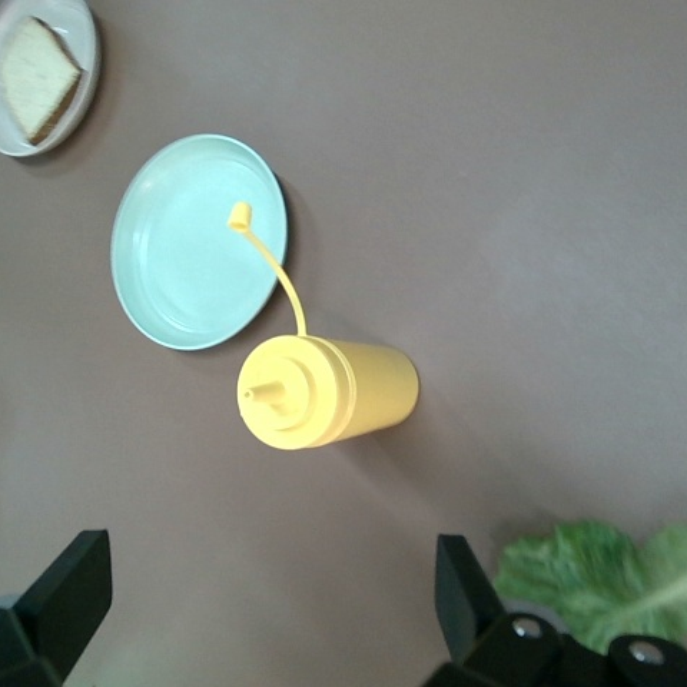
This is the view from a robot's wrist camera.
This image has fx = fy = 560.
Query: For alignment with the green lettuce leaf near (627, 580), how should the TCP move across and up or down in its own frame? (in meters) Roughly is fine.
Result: right 0.21 m, down 0.11 m
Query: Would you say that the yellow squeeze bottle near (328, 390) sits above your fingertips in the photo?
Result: yes
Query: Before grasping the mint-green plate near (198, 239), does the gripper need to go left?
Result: yes
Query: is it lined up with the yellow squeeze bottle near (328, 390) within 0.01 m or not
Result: no
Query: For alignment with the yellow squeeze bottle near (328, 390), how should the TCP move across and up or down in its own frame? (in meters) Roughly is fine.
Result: right 0.02 m, up 0.02 m
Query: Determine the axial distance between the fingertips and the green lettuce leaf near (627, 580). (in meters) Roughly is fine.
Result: 0.17 m
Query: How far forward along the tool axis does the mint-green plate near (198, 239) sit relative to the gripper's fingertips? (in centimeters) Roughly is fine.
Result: 38 cm
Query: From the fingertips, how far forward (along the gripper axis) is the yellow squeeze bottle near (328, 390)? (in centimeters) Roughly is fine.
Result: 13 cm
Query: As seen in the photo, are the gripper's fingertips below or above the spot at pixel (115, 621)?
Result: above
